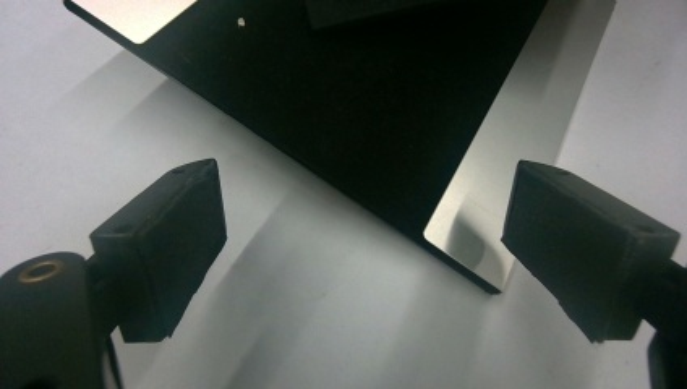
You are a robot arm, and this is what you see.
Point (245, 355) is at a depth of 95 mm.
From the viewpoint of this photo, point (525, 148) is 131 mm away.
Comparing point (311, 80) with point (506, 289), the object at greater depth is point (311, 80).
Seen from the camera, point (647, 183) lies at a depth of 126 mm.
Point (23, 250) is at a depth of 105 mm.
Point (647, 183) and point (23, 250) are 208 mm apart.
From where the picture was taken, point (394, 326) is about 100 mm away.
